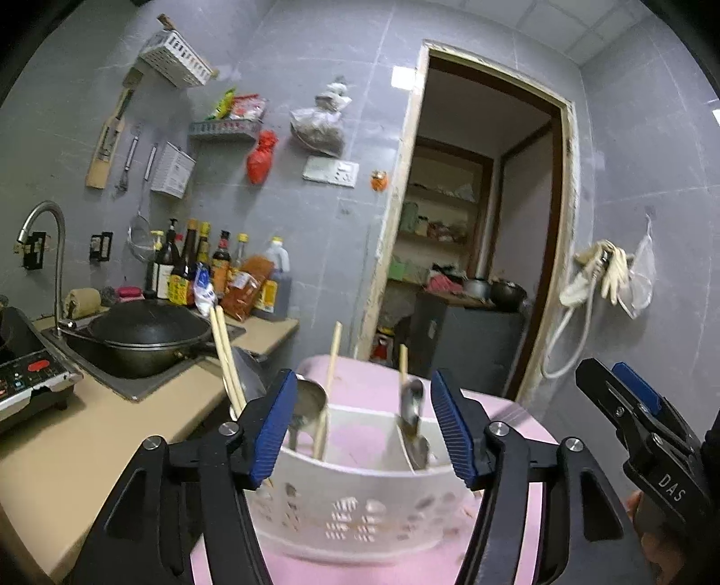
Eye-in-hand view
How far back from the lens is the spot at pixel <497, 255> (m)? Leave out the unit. 1.822
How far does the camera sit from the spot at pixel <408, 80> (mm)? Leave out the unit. 772
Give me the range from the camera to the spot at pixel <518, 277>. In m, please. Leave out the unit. 1.474
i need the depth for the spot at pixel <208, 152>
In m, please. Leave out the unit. 0.809
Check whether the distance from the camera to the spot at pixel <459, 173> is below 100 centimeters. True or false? false
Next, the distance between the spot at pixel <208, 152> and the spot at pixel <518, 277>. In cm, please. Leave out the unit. 171.2
